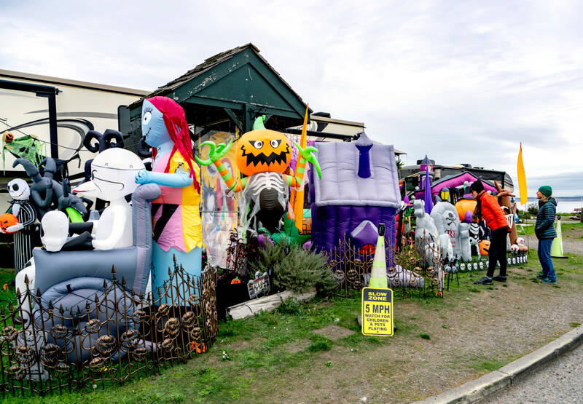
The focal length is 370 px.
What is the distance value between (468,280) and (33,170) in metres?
9.04

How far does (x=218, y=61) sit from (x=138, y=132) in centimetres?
221

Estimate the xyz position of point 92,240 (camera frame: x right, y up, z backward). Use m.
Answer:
(-2.10, -0.41, -3.90)

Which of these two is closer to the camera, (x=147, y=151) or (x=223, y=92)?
(x=147, y=151)

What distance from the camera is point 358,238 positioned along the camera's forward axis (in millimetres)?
6613

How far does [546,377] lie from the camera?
3934 millimetres

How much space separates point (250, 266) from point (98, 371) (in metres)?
3.01

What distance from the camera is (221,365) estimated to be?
13.0 feet

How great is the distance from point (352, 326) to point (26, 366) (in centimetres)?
373

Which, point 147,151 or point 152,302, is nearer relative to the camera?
point 152,302

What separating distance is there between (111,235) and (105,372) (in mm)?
1415

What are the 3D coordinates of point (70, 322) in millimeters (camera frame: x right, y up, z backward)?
(-2182, -1194, -3658)

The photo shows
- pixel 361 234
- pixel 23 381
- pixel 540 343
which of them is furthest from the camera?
pixel 361 234

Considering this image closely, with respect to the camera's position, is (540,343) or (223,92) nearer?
(540,343)

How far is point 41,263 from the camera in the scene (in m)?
3.63

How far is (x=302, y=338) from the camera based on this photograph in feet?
15.5

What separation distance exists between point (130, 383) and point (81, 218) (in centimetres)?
482

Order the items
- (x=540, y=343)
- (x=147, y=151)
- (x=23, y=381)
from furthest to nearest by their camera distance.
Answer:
1. (x=147, y=151)
2. (x=540, y=343)
3. (x=23, y=381)

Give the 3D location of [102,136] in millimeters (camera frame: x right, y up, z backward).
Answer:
(-2492, 864, -4887)

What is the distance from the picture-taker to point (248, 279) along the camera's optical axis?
20.5 feet

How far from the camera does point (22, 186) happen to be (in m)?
7.17

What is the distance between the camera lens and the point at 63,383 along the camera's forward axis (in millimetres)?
3547

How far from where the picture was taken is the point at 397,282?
676 cm
